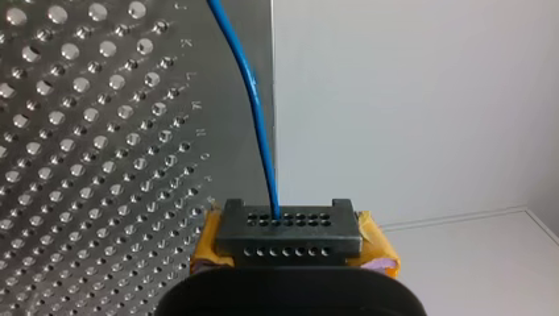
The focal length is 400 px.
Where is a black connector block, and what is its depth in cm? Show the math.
Location: (290, 231)
Opposite edges: (218, 232), (359, 232)
Apparent size = 359 - 218 = 141 px
Physical size: about 4.0 cm
Depth = focal length * physical size / apparent size = 400 * 4.0 / 141 = 11.3 cm
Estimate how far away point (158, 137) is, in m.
0.260
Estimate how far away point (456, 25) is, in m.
0.930
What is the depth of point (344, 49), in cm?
91.8
